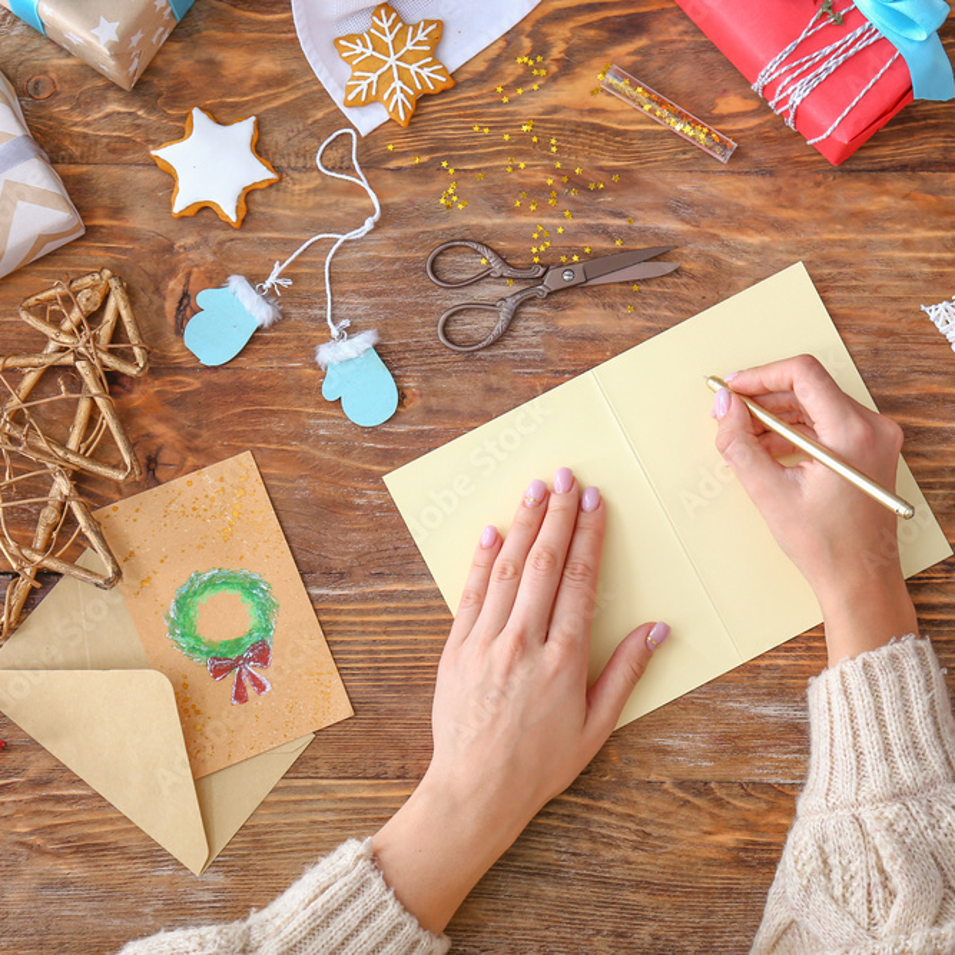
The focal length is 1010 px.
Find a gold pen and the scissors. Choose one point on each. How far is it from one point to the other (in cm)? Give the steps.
Gold pen: pixel (819, 453), depth ≈ 53.1 cm
Scissors: pixel (546, 285), depth ≈ 57.5 cm
Difference across the image ≈ 17.4 cm
Depth difference = 57.5 - 53.1 = 4.4 cm
Straight-line distance = √(difference across the image² + depth difference²) = √(17.4² + 4.4²) = 17.9 cm
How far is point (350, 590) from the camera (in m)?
0.575
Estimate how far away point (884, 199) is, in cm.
58.9
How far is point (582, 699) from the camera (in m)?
0.554
